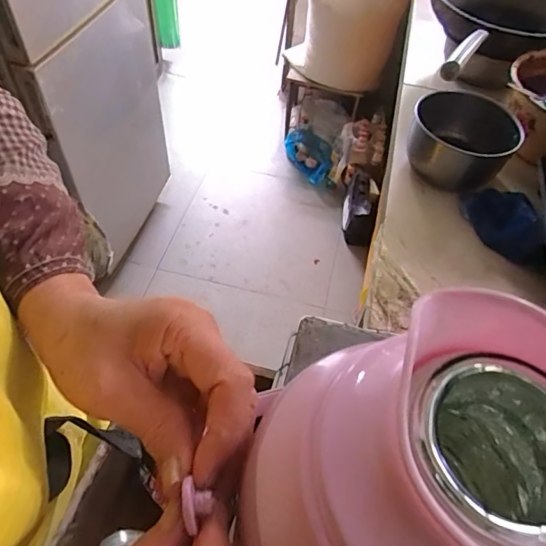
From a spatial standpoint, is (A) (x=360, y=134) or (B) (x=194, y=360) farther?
(A) (x=360, y=134)

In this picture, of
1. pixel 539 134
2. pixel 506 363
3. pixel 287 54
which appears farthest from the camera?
pixel 287 54

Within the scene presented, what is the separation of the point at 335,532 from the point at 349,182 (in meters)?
1.811

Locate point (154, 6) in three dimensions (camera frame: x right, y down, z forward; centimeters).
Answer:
(-60.6, -136.8, 234.4)

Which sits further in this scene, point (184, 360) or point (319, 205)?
point (319, 205)

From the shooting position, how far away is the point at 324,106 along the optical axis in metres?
2.128

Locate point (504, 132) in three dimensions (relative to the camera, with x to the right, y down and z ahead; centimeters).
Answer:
(37.7, -22.8, 74.5)

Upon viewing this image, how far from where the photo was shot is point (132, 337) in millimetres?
215

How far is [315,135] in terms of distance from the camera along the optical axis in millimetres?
2126

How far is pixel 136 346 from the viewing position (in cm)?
21.4

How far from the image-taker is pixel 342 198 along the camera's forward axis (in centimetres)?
188.1

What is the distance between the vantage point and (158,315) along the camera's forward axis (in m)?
0.214

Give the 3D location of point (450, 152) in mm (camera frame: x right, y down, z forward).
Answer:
(273, -185, 703)

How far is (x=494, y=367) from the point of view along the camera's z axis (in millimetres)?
140

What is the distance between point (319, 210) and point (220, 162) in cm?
65.6

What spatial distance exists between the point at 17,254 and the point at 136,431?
122 mm

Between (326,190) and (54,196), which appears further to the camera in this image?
(326,190)

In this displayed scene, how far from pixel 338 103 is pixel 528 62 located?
4.411 ft

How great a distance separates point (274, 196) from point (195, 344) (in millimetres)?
1883

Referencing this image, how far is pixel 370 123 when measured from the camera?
74.44 inches

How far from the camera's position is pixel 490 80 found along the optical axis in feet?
3.092

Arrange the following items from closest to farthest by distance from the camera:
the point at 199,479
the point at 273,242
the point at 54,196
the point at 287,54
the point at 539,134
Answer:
the point at 199,479 → the point at 54,196 → the point at 539,134 → the point at 273,242 → the point at 287,54

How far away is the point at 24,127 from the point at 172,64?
248.8 centimetres
